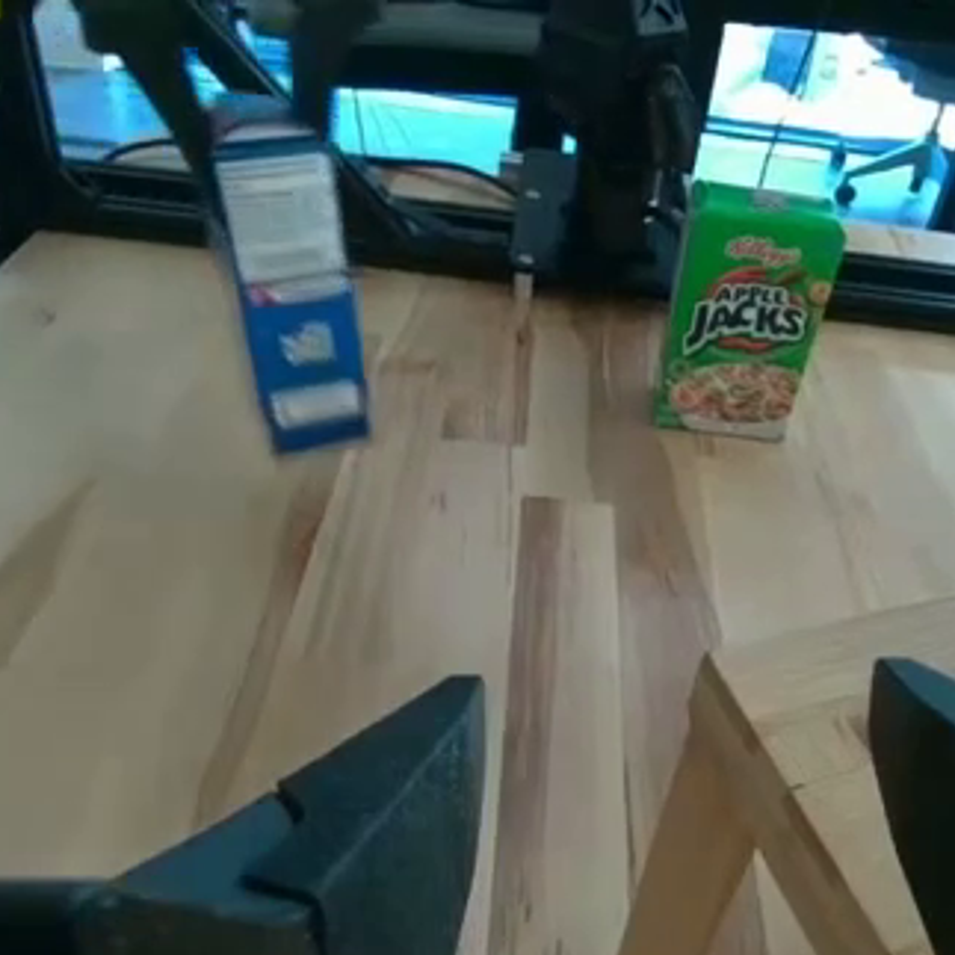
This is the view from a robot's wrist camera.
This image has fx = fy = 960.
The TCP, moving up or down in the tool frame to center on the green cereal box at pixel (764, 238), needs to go 2.7 cm up.
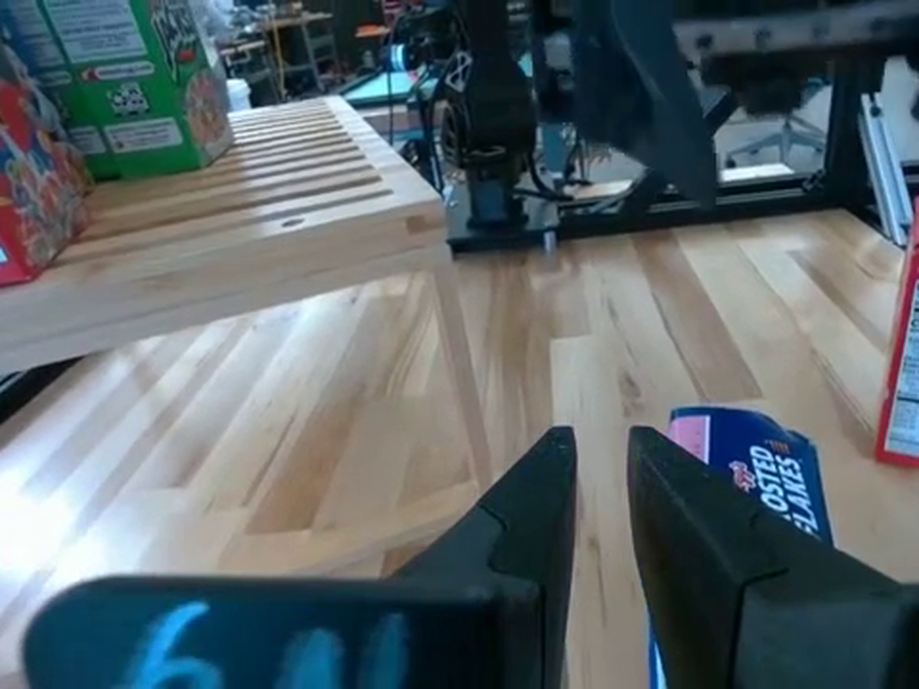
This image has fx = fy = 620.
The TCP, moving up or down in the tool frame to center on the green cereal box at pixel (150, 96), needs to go 7.0 cm up.
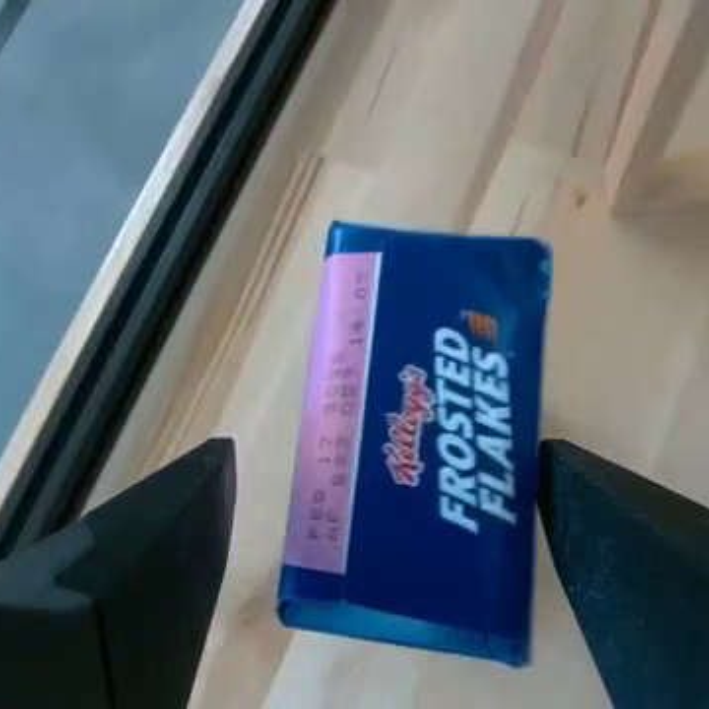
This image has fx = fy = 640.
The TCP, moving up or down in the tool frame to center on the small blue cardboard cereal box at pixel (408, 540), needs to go 0.5 cm down.
